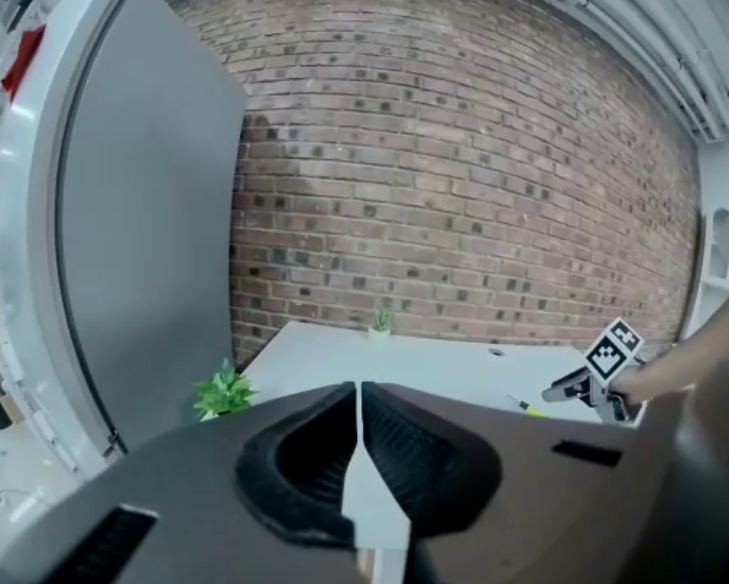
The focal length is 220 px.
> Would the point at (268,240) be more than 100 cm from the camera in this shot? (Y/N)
N
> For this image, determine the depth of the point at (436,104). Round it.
about 56 cm
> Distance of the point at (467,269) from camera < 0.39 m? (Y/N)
N
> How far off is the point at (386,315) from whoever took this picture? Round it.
about 75 cm
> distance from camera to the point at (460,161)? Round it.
about 61 cm
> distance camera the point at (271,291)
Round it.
about 72 cm
